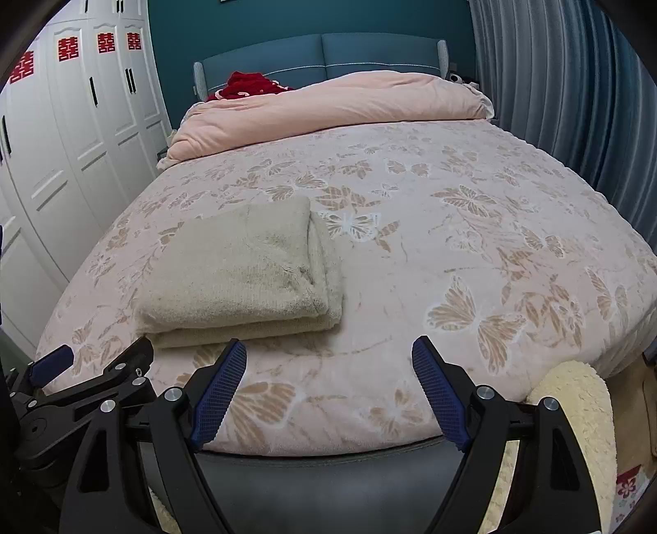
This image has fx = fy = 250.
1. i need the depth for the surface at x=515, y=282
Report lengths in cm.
Approximately 29.2 centimeters
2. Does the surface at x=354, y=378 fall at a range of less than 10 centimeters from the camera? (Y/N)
N
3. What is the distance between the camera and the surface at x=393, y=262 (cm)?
Approximately 34.8 centimeters
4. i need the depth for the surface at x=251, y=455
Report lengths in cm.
Approximately 22.0 centimeters
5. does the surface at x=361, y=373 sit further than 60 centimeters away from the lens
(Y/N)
N
